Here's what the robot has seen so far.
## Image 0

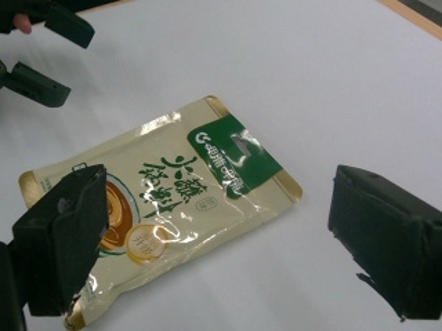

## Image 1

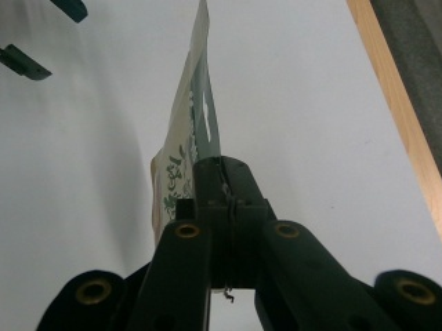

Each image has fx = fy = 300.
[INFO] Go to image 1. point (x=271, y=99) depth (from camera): 37.4 cm.
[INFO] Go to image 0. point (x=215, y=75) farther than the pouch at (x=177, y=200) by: 8.9 cm.
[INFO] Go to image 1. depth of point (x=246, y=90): 36.7 cm.
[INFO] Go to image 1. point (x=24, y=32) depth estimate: 30.7 cm.
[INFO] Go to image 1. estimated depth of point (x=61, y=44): 31.7 cm.
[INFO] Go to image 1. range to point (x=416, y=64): 139.6 cm.
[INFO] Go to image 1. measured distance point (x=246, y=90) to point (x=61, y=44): 21.8 cm.
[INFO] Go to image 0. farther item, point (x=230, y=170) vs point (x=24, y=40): Point (x=24, y=40).
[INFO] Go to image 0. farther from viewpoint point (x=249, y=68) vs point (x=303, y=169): Point (x=249, y=68).
